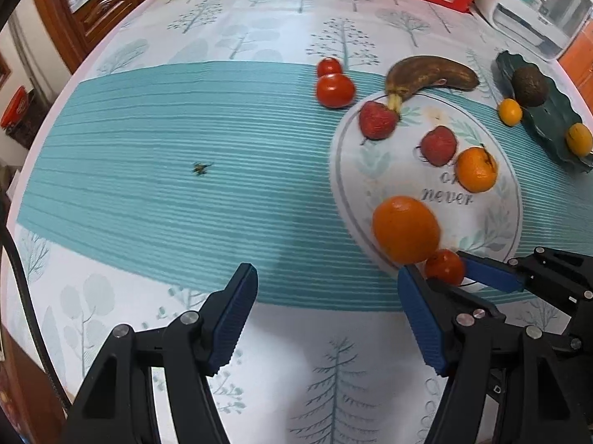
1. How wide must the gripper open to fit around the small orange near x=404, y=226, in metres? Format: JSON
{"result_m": 0.04}
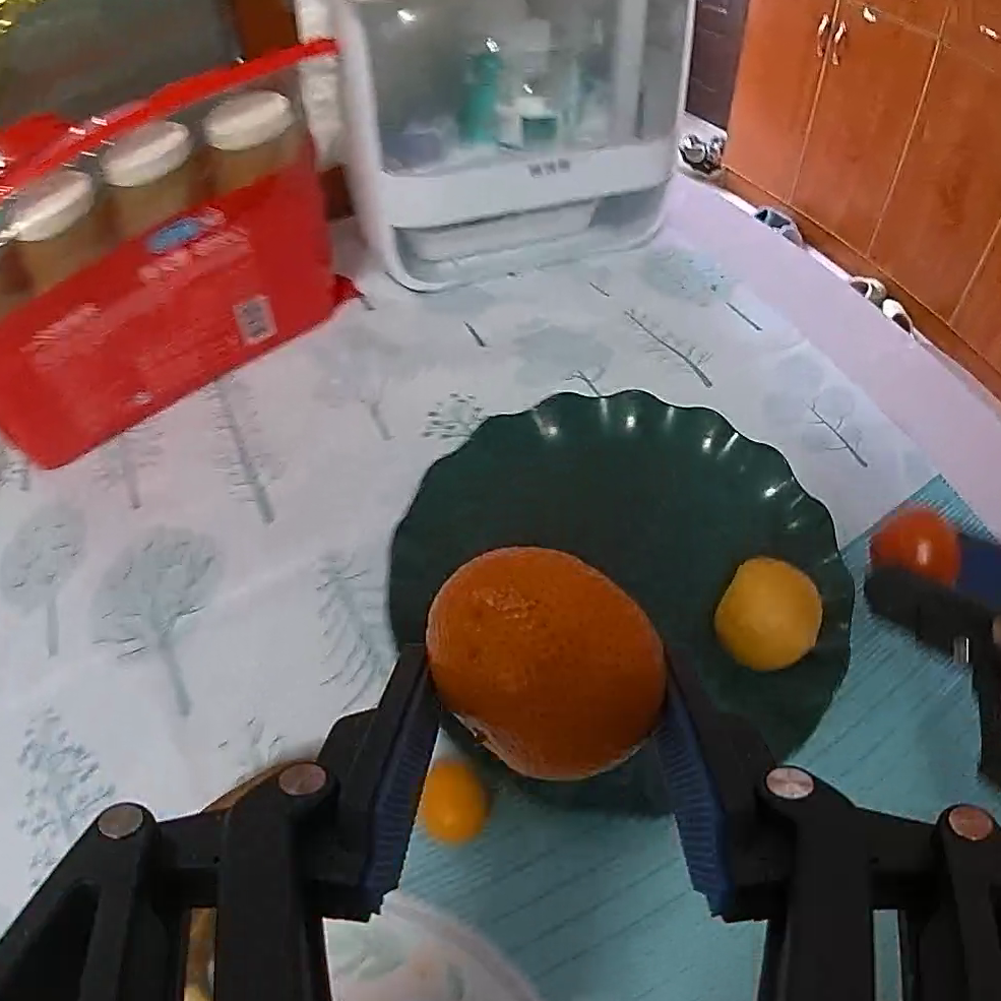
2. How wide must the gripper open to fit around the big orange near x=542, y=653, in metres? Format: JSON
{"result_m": 0.04}
